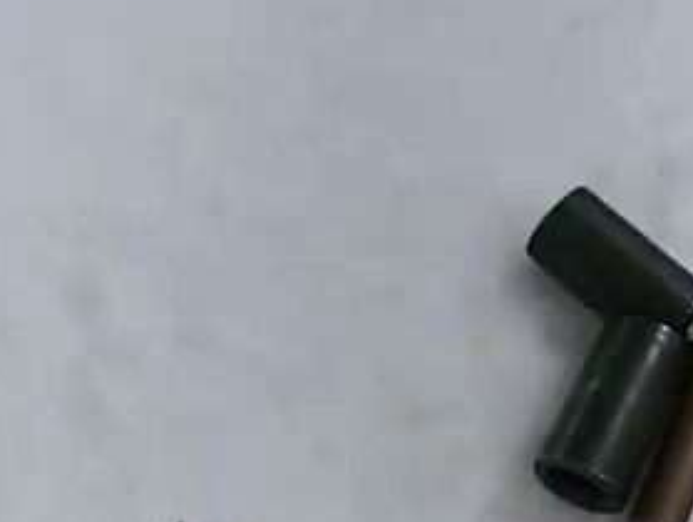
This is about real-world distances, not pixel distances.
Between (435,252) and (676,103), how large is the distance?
65 millimetres

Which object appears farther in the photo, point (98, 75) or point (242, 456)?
point (98, 75)

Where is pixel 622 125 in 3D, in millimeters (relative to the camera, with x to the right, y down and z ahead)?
(59, -29, 252)

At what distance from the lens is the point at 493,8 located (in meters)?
0.268

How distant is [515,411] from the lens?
0.220 metres

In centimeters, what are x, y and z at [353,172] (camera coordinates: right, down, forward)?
(0.2, -1.9, 24.7)

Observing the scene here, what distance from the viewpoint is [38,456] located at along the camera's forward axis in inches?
8.40

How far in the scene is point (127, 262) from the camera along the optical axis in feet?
0.772

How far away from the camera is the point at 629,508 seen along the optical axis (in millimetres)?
210

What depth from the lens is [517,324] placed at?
0.750 ft

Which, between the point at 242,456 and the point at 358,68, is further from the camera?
the point at 358,68

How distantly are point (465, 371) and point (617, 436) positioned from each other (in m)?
0.035

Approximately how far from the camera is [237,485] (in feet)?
0.692

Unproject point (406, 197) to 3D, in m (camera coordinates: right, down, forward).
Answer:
(0.013, -0.013, 0.243)

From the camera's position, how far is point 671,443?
0.672 ft

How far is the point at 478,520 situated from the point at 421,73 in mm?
104

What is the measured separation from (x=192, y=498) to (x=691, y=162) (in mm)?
127

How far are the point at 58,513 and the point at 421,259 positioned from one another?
90 millimetres

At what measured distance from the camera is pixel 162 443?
0.215 metres

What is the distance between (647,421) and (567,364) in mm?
25
